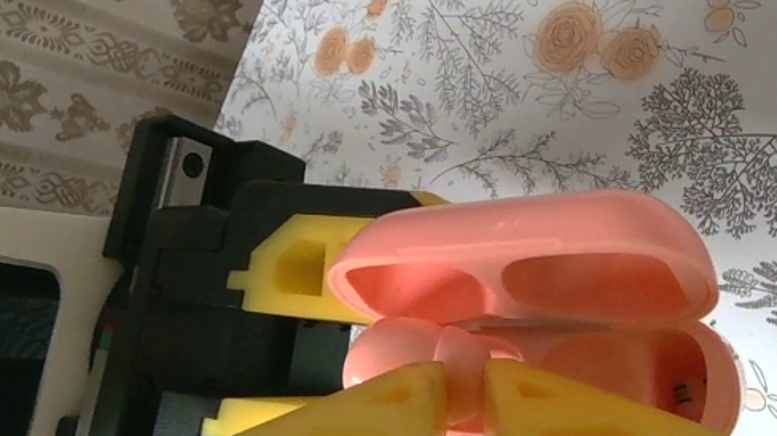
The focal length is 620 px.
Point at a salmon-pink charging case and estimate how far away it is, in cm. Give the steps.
Position in the image: (589, 287)
Endpoints: (370, 327), (711, 310)
Size in pixels = sqrt((711 - 370)**2 + (327 - 310)**2) = 341 px
True size ~ 5.3 cm
Distance from the camera = focal length * true size / size in pixels = 620 * 5.3 / 341 = 9.6 cm
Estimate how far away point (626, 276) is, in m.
0.10
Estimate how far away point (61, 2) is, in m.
0.54
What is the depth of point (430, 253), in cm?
8.8
